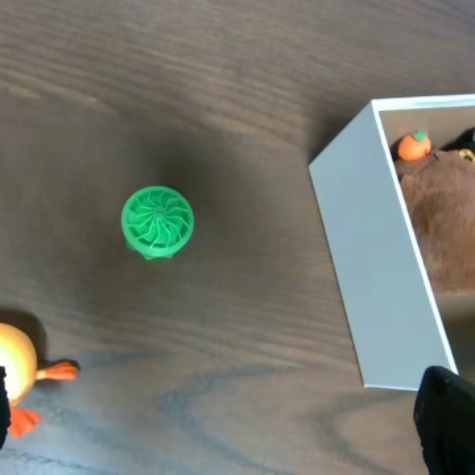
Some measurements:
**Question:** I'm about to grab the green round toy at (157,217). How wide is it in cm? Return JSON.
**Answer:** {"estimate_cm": 5.1}

